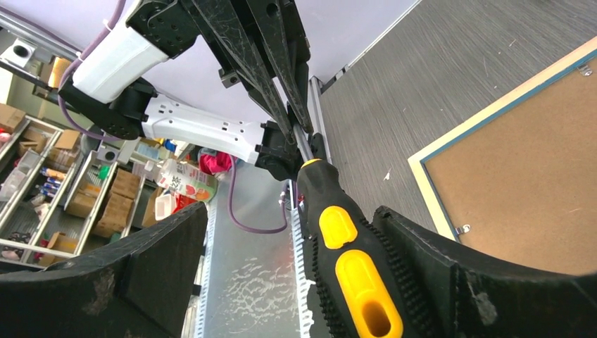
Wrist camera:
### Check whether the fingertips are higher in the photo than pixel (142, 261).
Yes.

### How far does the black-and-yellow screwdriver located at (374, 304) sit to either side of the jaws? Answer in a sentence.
Taken left-right from the claw, the black-and-yellow screwdriver located at (374, 304) is located 2.3 centimeters to the right.

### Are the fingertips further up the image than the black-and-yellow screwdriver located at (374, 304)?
Yes.

